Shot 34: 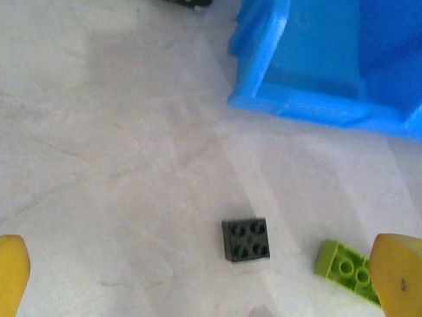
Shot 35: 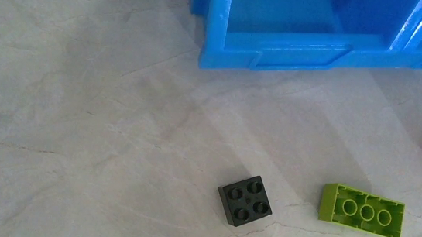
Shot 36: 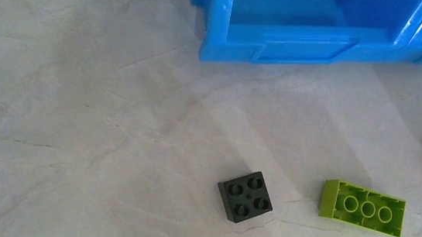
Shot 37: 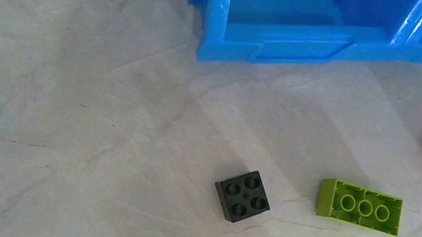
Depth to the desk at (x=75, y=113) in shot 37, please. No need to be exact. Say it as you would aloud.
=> Two hundred twenty-nine millimetres.
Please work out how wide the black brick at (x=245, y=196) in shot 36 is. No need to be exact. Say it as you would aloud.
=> Thirty-four millimetres.
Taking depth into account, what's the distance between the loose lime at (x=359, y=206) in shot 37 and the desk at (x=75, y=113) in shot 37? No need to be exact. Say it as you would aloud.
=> Two hundred forty millimetres.
